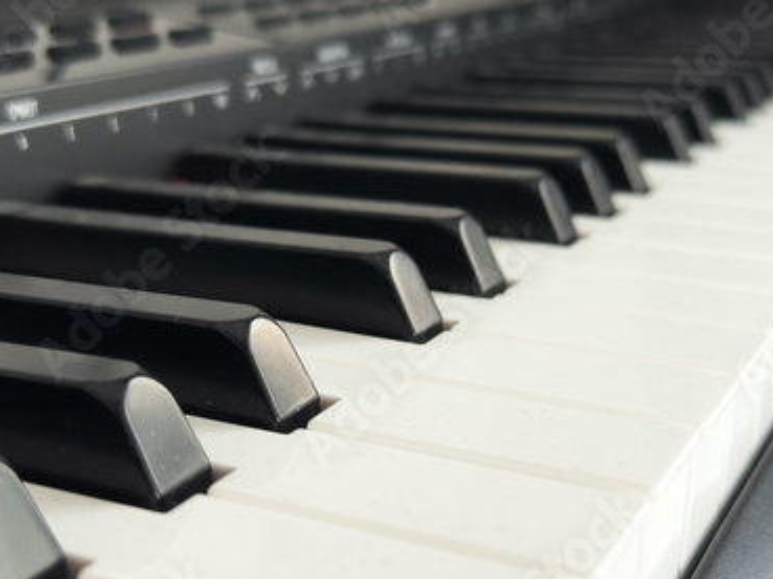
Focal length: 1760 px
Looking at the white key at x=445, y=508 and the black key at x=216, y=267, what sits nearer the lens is the white key.
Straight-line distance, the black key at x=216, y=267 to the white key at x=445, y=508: 8 centimetres.
